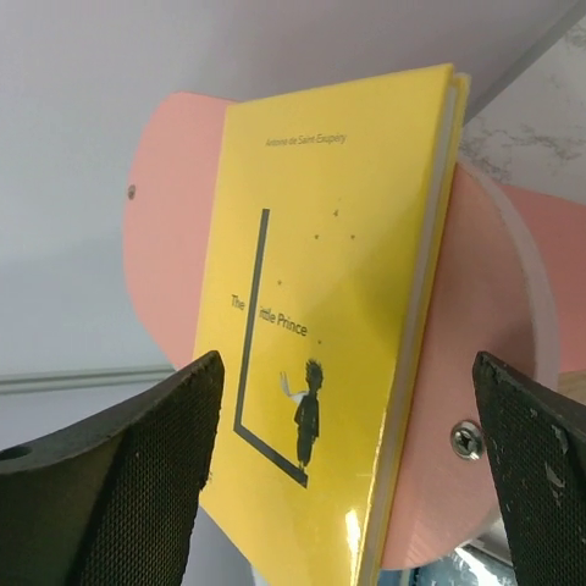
The yellow book at column 335, row 177 sideways from the fingers: how far, in millimetres? No need to be exact. Leave out the unit. Count left as positive.
4

how much further does the gripper need to advance to be level with the yellow book at column 335, row 177
I need it in millimetres. No need to be exact. Leave out the unit.
76

